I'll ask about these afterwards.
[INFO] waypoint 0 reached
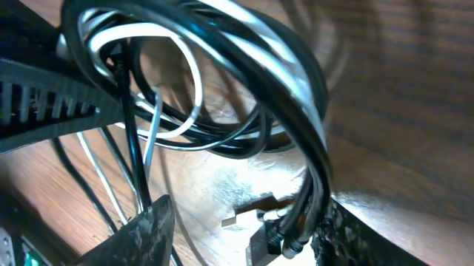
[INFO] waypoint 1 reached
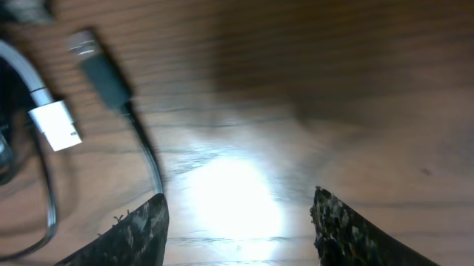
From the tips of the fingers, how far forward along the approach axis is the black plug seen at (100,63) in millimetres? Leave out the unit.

54

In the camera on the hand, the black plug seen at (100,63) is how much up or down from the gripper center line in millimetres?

52 up

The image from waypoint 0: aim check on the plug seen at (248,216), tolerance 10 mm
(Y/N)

N.

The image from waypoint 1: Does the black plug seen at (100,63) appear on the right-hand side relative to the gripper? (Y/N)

N.

